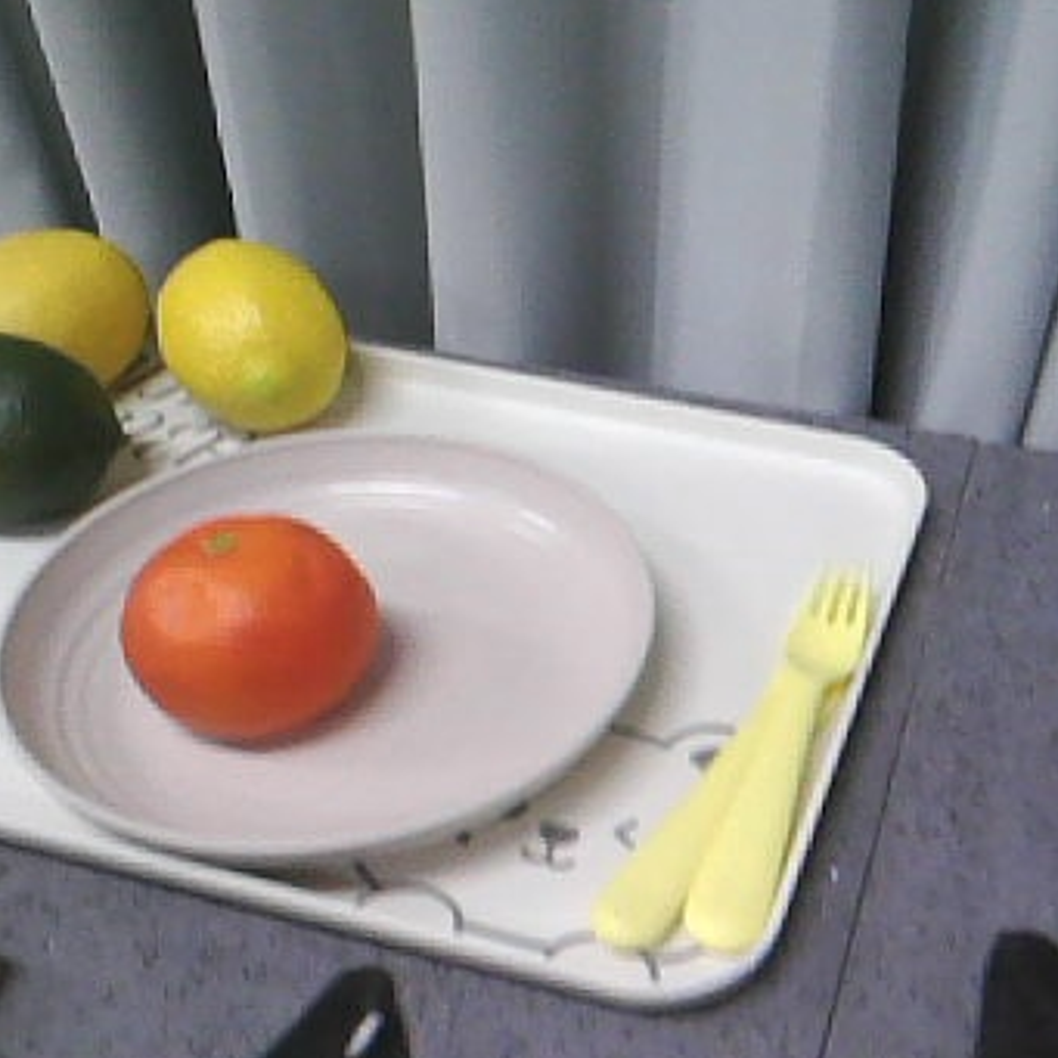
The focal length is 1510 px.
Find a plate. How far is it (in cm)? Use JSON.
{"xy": [513, 587], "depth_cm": 52.8}
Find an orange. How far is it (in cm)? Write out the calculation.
Location: (249, 618)
Edges: (159, 702), (342, 549)
Size in the image = √((342 - 159)² + (702 - 549)²) = 239 px
True size ≈ 6.9 cm
Depth = focal length × true size / size in the image = 1510 × 6.9 / 239 = 43.6 cm
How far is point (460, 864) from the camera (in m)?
0.431
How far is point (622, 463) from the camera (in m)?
0.589
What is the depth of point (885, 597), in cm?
51.0
